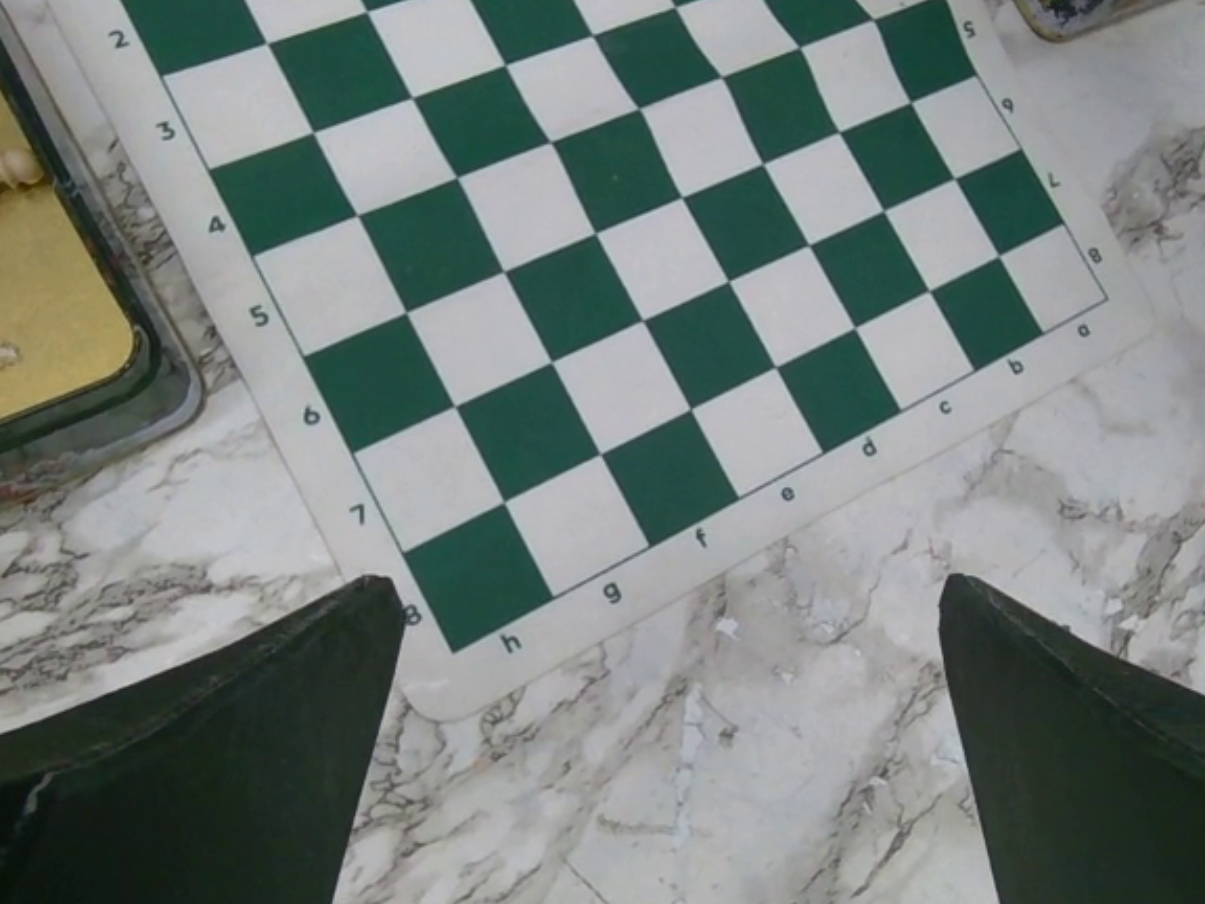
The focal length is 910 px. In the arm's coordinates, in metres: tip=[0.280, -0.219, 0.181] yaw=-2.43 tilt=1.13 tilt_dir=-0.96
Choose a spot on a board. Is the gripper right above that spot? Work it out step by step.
Board: pixel (645, 241)
Going straight down, the gripper lands at: (581, 653)
Offset right in the image ≈ 0.019 m
Offset up in the image ≈ 0.150 m
Image right, in the arm's axes = (cos(yaw), sin(yaw)) = (cos(-2.43), sin(-2.43)) = (-0.757, -0.653)
Image up, in the arm's axes = (-sin(yaw), cos(yaw)) = (0.653, -0.757)
Move = offset right × image right + offset up × image up = 0.019 × (-0.757, -0.653) + 0.150 × (0.653, -0.757) = (0.084, -0.126) m
Goal = tip + move = (0.280, -0.219) + (0.084, -0.126) = (0.364, -0.345) m
Distance to move = √(0.084² + (-0.126)²) = 0.151 m
Lined up (within 0.02 m)? 0.151 ≥ 0.02, so no
